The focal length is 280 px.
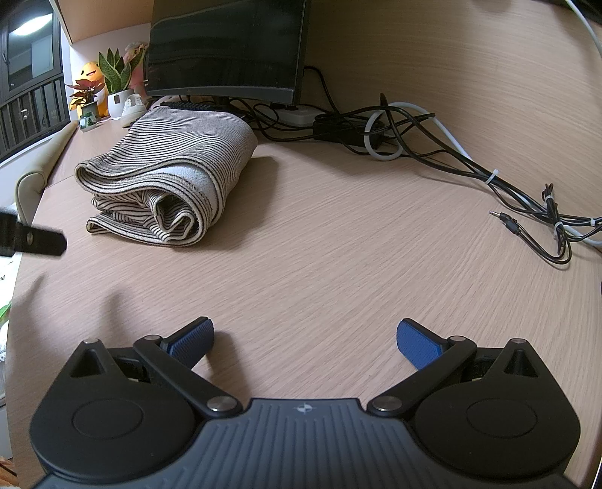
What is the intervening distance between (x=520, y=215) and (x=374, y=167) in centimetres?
18.8

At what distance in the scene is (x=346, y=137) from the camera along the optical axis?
1.274 feet

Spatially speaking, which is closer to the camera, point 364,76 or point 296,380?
point 296,380

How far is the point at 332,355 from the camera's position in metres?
0.144

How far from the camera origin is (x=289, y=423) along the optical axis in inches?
2.05

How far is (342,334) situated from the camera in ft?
0.507

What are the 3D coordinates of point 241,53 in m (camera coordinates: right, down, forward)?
(-0.075, -0.240, 0.263)

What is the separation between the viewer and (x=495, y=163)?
290mm

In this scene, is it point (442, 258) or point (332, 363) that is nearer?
point (332, 363)

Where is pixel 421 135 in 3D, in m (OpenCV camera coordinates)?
(0.165, -0.176, 0.354)

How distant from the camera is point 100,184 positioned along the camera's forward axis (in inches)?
7.57

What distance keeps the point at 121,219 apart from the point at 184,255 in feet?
0.271

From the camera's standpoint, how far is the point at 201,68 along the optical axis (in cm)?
34.8

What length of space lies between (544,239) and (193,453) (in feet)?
1.072

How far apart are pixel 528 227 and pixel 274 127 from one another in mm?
400

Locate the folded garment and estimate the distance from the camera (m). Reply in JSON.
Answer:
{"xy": [169, 181], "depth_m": 0.183}

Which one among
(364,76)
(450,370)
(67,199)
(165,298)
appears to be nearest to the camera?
(450,370)

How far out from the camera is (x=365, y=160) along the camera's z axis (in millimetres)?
347
